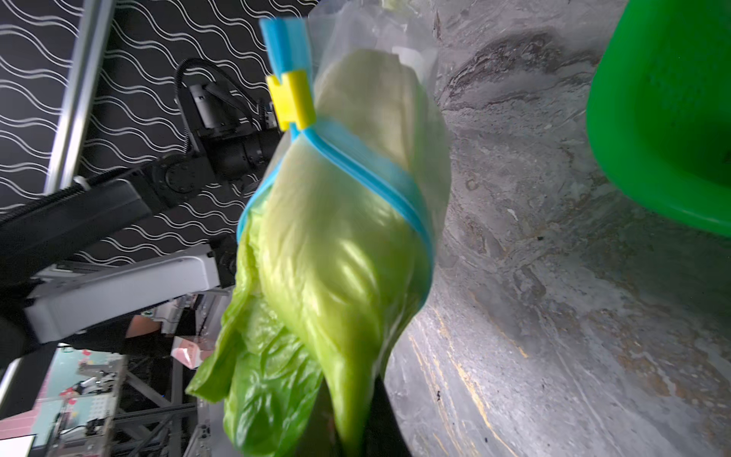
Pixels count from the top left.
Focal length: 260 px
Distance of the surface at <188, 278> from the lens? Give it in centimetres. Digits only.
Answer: 36.5
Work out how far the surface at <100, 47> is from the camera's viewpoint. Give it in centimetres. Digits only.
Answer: 45.6
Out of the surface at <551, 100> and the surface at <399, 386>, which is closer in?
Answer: surface at <551, 100>
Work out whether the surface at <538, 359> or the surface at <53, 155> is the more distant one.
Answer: surface at <53, 155>
